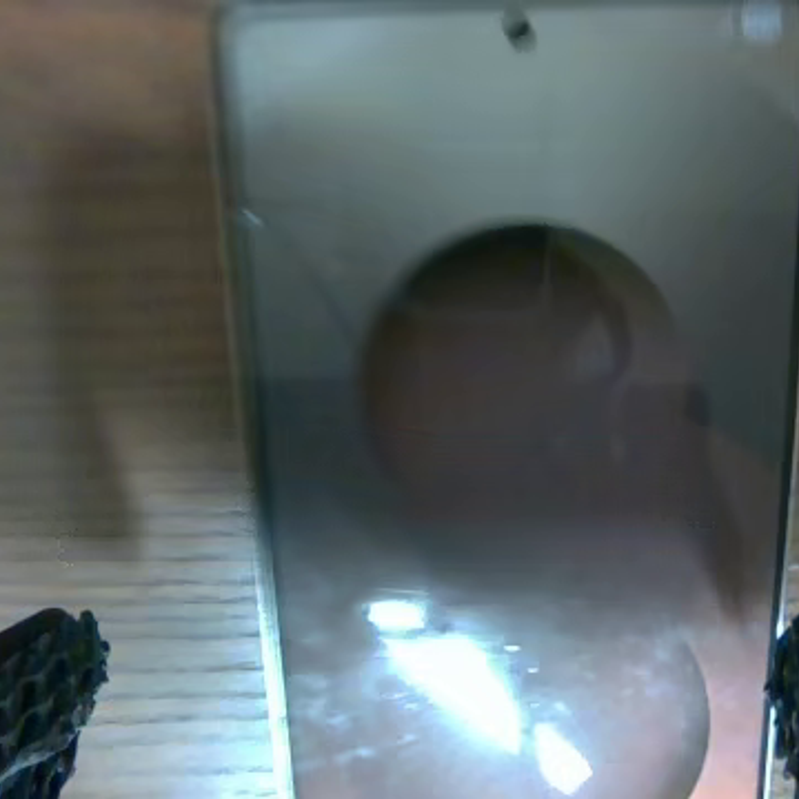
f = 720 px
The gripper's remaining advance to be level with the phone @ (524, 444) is 2.6 cm.
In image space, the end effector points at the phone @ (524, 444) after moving up.
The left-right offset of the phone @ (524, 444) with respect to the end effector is 1.4 cm to the right.
